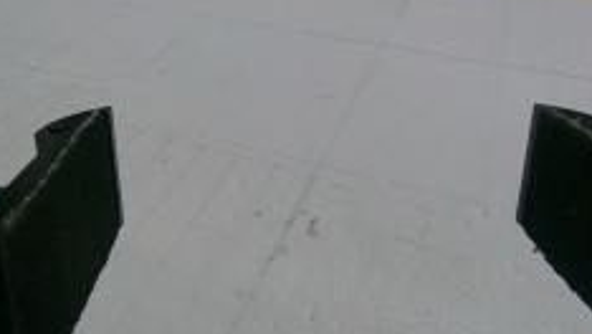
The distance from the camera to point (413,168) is 264 mm.
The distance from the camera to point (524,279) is 217 mm.
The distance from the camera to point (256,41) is 359 mm.
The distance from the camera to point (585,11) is 386 mm.
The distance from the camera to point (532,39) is 358 mm.
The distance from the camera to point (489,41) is 355 mm.
